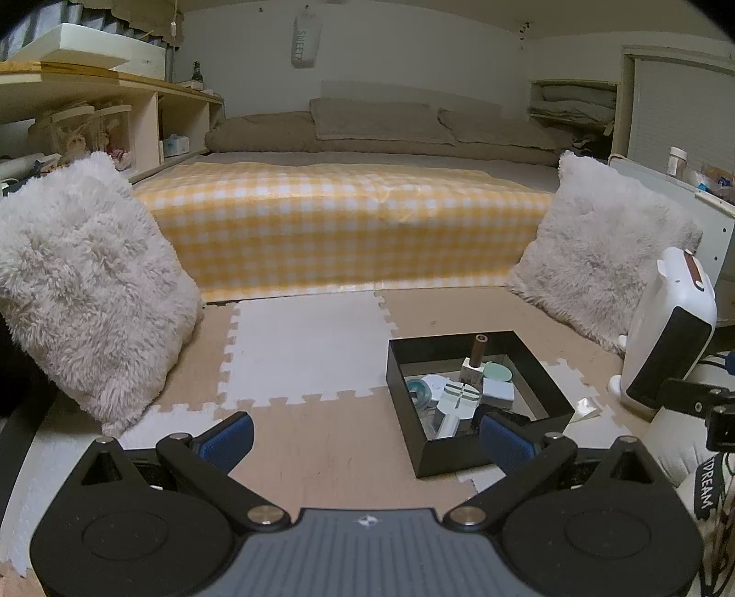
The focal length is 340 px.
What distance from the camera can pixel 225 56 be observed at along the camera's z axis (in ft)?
4.274

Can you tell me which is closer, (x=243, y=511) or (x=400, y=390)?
(x=243, y=511)

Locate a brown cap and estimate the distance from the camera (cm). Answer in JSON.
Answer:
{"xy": [476, 363], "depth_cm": 44.9}

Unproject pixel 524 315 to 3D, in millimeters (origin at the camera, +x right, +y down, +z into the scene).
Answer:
(330, -41, 660)

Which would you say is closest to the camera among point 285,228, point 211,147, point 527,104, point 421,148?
point 285,228

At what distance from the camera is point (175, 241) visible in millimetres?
551

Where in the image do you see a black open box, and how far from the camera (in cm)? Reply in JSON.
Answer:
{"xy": [541, 375], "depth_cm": 41.3}

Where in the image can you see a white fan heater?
(666, 331)

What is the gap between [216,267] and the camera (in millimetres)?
615

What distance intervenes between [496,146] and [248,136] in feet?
4.271

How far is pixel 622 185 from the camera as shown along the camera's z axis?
496 mm

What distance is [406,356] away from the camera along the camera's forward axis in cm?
47.3

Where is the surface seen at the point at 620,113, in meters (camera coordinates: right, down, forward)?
(1.284, -1.117, 1.081)

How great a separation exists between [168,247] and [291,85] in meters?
1.603

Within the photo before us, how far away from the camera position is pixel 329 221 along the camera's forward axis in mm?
585

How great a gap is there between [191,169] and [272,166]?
22.8 centimetres

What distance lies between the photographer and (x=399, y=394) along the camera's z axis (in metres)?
0.409

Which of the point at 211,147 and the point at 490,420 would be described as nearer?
the point at 490,420

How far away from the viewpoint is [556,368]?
517 mm

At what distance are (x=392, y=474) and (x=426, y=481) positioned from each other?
0.039m
